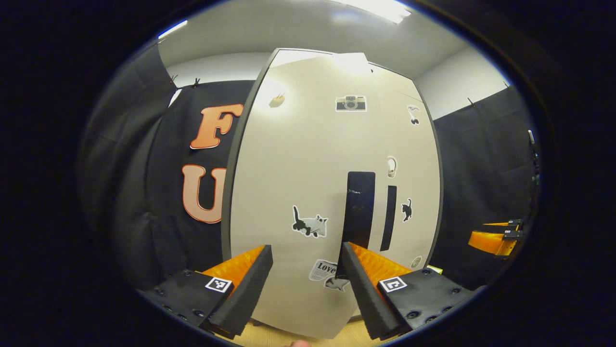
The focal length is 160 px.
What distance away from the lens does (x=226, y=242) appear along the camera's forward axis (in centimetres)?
23.4

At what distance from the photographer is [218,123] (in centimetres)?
69.5

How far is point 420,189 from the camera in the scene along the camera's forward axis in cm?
29.7

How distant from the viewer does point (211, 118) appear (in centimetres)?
69.2

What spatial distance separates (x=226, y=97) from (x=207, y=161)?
468 millimetres

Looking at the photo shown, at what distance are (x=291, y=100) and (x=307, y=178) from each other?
0.20 meters

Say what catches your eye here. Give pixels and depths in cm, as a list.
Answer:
- black-and-white cat [309,223]: 25.8 cm

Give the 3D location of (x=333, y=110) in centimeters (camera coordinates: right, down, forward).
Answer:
(5.6, -16.5, 30.3)

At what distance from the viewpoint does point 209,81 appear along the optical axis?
728mm

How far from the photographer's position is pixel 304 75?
12.60 inches

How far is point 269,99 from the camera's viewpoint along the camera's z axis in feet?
0.97

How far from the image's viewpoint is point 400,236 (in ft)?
0.89

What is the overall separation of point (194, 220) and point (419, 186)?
955 millimetres

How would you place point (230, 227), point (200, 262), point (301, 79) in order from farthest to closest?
point (200, 262) > point (301, 79) > point (230, 227)

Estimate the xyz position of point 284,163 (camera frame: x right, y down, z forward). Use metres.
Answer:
(-0.042, -0.027, 0.272)

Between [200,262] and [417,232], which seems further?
[200,262]

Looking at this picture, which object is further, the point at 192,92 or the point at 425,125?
the point at 192,92

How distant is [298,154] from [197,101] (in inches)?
37.37
